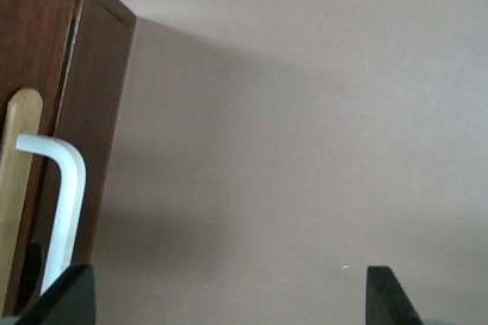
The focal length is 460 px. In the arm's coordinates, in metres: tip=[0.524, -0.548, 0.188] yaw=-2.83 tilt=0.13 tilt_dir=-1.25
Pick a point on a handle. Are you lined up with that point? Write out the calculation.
Handle: at (65, 194)
Where the gripper would land: (247, 206)
Gap right in the image ≈ -0.078 m
Gap up in the image ≈ 0.029 m
Image right, in the arm's axes = (cos(yaw), sin(yaw)) = (cos(-2.83), sin(-2.83)) = (-0.952, -0.307)
Image up, in the arm's axes = (-sin(yaw), cos(yaw)) = (0.307, -0.952)
Move = gap right * image right + gap up * image up = -0.078 * (-0.952, -0.307) + 0.029 * (0.307, -0.952) = (0.083, -0.004) m
New position = tip + move = (0.524, -0.548) + (0.083, -0.004) = (0.607, -0.552) m
Distance to move = sqrt(0.083^2 + (-0.004)^2) = 0.083 m
Lined up (within 0.02 m)? 0.083 >= 0.02, so no
